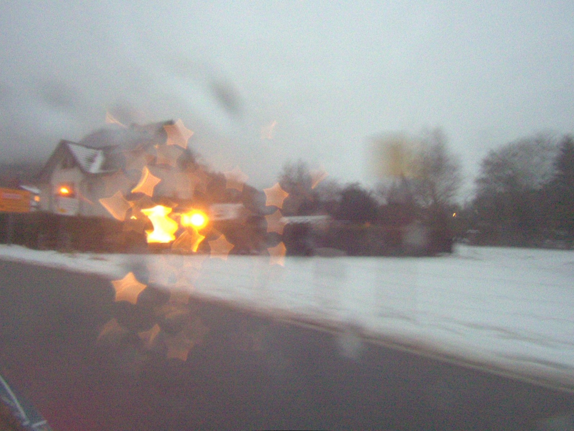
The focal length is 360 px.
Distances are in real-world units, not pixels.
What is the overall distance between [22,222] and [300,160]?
122 ft

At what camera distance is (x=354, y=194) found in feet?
115

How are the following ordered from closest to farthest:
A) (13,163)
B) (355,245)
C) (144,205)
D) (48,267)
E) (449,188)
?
(48,267)
(13,163)
(355,245)
(144,205)
(449,188)

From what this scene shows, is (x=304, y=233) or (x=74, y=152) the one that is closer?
(x=304, y=233)

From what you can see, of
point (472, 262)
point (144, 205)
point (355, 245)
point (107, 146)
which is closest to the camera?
point (472, 262)

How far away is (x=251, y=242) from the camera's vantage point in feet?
86.2

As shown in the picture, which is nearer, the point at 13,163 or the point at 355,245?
the point at 13,163

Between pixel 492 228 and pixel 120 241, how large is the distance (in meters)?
43.6

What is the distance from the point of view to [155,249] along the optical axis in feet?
80.5

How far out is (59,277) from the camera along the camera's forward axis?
9.51 m

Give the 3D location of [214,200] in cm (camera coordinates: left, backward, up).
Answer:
(803, -4014, 160)

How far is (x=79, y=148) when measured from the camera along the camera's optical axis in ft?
105

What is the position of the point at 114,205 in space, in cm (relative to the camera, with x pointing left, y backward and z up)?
(1445, -3027, 83)

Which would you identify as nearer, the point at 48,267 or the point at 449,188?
the point at 48,267

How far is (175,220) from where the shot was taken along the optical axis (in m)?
36.8

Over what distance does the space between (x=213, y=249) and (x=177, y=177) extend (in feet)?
44.9

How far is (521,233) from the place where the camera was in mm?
47969

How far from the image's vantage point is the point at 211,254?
26.6 m

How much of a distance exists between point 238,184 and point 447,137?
32.1 meters

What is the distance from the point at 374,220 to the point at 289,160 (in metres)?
23.4

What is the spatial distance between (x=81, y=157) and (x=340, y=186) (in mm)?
23551

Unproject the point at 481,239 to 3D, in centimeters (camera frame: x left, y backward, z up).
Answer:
(-2502, -4558, -304)

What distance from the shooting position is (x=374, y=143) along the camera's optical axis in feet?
17.5
